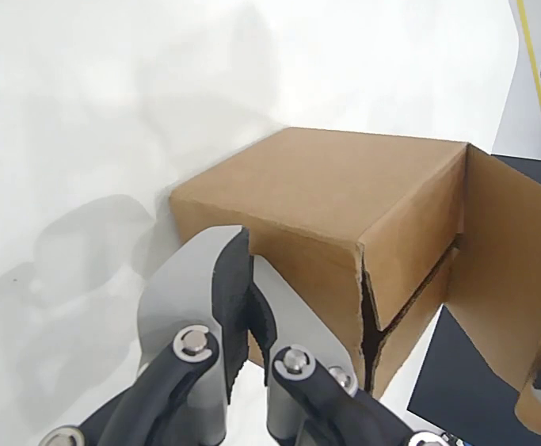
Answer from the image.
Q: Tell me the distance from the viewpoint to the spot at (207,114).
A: Maybe 15.1 centimetres.
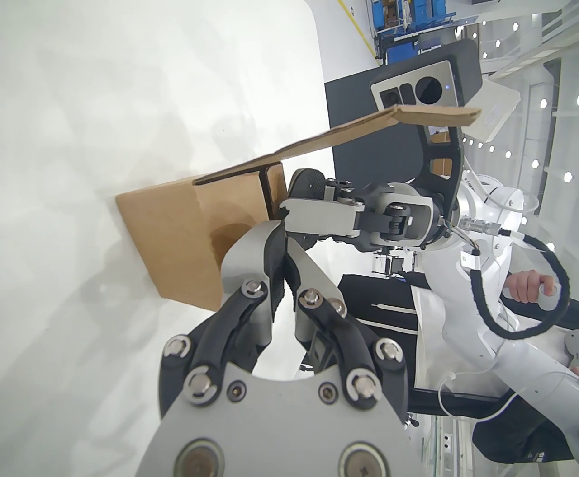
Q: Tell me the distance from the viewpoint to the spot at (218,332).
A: Maybe 7.3 centimetres.
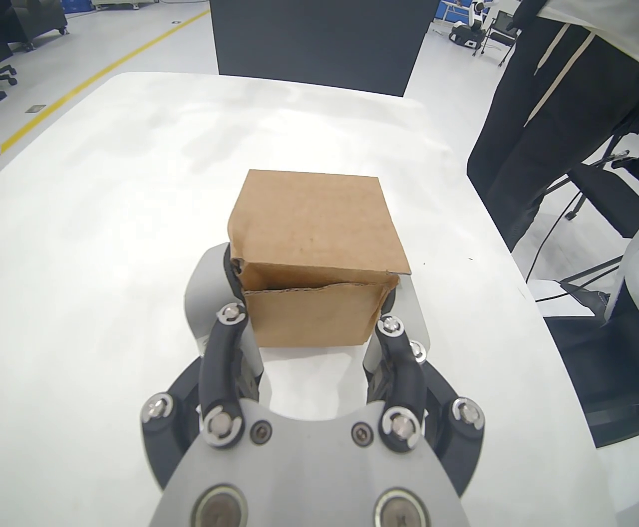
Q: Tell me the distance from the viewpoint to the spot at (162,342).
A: Maybe 16.2 centimetres.
